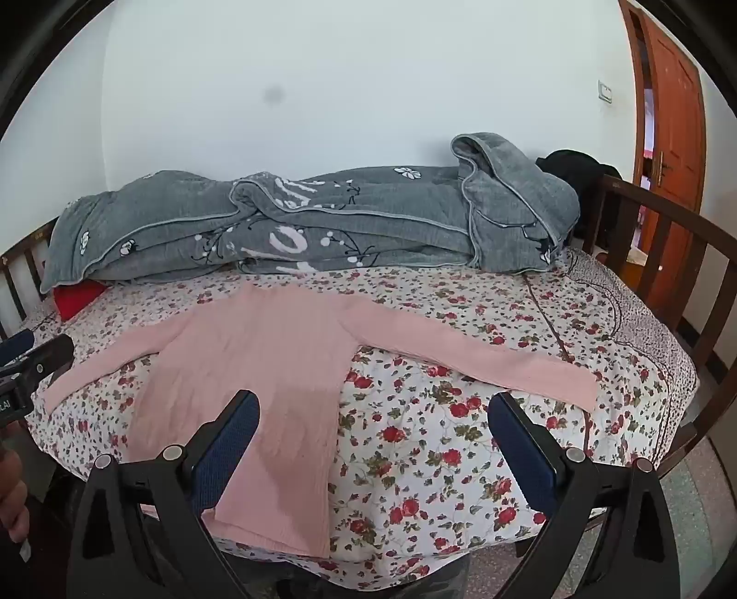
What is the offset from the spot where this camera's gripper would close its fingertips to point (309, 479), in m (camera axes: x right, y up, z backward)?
(-0.069, -0.137, -0.128)

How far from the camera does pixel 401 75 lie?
693 mm

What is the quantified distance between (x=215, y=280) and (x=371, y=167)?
1.966ft

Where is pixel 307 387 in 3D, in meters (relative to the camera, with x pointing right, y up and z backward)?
(-0.088, -0.096, -0.360)

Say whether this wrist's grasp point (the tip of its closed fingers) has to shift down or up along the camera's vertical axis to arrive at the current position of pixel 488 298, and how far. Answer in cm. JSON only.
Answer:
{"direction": "up", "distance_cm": 6.9}

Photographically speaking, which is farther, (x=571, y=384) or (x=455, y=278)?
(x=455, y=278)

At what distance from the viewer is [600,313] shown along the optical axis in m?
0.468

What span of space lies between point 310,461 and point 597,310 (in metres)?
0.617

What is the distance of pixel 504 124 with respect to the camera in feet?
2.536

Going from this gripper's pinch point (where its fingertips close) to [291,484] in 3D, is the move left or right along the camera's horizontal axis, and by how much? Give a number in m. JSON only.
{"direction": "left", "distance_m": 0.088}

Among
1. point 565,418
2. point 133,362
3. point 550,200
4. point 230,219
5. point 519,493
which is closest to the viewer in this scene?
point 519,493

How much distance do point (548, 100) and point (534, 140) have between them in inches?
7.98

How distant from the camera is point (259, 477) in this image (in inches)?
10.25

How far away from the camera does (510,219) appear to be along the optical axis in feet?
1.944

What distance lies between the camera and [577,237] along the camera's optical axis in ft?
2.298

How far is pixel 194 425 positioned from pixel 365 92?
39.17 inches

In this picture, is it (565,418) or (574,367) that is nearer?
(565,418)

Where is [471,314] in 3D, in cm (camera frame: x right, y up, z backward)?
(18.1, 0.0, -51.0)

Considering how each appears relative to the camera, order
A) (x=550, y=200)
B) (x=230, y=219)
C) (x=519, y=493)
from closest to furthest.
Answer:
(x=519, y=493) < (x=550, y=200) < (x=230, y=219)

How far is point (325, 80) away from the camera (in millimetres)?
696

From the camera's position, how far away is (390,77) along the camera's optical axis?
0.697 meters

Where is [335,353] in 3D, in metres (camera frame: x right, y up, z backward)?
(-0.058, -0.058, -0.420)

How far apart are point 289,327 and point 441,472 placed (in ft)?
1.108

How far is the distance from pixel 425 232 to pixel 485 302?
0.222 meters

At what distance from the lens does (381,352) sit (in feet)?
1.367

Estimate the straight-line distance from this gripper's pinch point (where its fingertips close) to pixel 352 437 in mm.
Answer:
202

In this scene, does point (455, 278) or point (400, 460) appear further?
point (455, 278)
